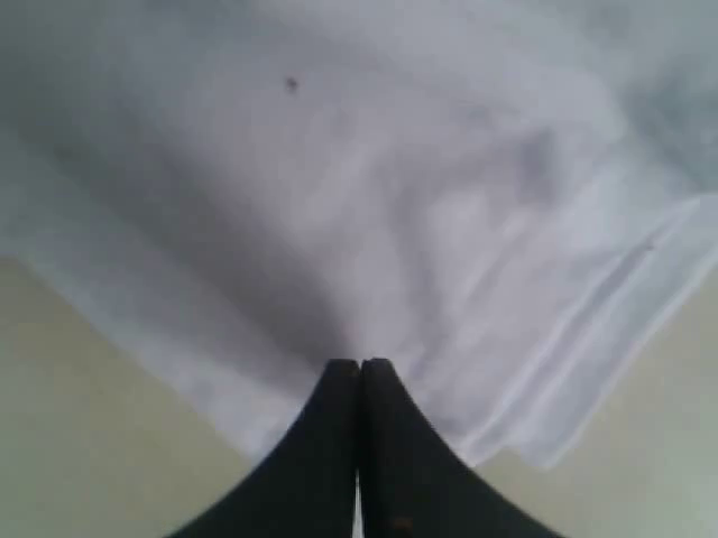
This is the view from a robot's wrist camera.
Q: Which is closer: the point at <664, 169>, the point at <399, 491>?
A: point at <399, 491>
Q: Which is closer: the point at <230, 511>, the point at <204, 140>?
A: point at <230, 511>
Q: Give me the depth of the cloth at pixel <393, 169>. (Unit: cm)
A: 14.4
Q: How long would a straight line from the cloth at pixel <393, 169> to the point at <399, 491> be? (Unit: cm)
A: 9.0
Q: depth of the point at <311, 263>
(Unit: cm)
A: 14.6
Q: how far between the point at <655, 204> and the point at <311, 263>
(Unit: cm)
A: 8.8
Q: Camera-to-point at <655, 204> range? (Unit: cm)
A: 13.9
